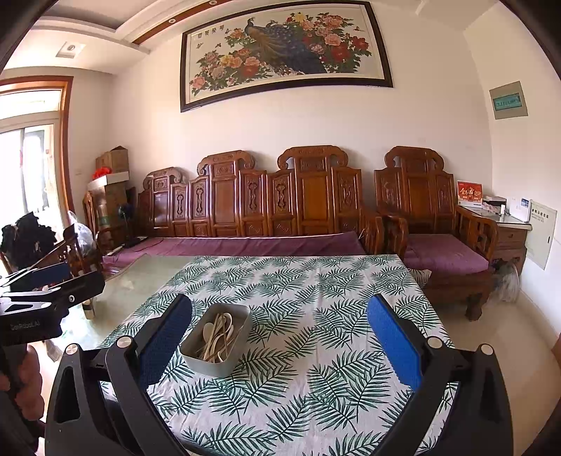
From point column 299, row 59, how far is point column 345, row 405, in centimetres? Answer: 193
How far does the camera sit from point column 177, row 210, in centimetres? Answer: 177
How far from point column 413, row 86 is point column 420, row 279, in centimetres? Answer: 146
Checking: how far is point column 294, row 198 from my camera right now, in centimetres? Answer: 154
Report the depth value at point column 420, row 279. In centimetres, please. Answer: 83
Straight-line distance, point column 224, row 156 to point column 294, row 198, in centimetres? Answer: 66
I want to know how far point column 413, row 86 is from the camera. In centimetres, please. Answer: 113
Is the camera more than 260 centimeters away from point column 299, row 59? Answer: No.
